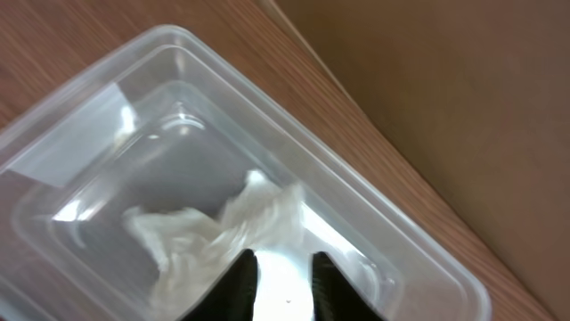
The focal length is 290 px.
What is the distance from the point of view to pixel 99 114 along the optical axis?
206 mm

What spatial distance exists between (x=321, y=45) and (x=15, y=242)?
1.141 feet

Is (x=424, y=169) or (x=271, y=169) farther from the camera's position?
(x=424, y=169)

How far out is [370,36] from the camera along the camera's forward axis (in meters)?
0.279

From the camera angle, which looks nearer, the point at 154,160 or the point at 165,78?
the point at 165,78

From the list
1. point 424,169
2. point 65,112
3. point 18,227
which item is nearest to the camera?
point 65,112

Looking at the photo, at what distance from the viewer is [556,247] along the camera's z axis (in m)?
0.280

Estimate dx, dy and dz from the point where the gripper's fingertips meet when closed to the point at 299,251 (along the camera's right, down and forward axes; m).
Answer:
(0.015, 0.057, 0.197)

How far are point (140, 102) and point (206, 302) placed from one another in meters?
0.225

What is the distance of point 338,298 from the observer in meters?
0.063

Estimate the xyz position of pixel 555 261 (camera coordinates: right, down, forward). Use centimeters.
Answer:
(27.4, 10.2, 29.2)

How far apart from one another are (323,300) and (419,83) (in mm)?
257

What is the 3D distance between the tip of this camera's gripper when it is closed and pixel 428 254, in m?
0.172

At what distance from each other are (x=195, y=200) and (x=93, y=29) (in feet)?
0.672

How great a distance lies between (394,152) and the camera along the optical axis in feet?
1.141

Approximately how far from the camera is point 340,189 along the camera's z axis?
22.9cm

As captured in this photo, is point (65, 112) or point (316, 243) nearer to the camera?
point (65, 112)

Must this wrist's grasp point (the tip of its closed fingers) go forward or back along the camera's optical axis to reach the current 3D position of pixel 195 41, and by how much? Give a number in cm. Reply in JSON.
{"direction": "forward", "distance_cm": 11.3}

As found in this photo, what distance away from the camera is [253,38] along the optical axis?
13.32 inches

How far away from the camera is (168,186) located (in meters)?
0.272

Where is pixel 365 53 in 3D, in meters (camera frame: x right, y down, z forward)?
(0.083, -0.112, 0.300)

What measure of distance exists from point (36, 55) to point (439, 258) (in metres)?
0.398

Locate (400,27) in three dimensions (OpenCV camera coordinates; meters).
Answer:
(0.099, -0.117, 0.250)

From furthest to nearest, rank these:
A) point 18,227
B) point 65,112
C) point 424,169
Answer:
point 424,169 → point 18,227 → point 65,112

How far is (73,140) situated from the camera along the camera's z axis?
0.660 ft

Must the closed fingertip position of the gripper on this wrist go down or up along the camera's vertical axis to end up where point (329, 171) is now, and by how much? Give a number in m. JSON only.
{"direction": "up", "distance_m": 0.026}

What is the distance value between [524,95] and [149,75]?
0.283m
